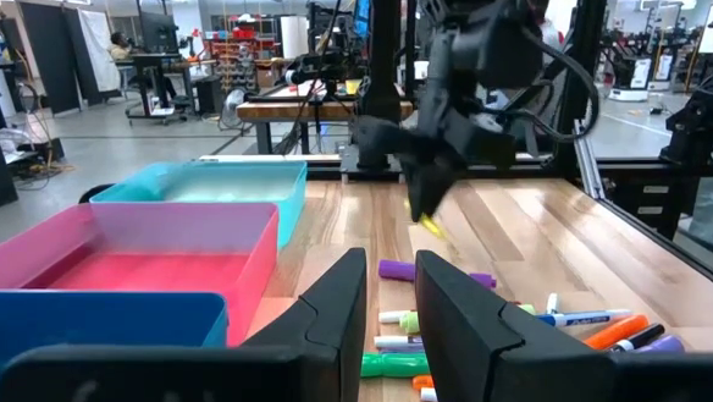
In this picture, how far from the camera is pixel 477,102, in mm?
375

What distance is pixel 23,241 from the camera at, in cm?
41.7

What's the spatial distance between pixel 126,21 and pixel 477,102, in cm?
481.0

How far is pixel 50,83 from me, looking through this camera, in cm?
354.2

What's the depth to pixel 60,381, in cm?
3.5

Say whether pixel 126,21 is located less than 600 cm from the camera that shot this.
yes

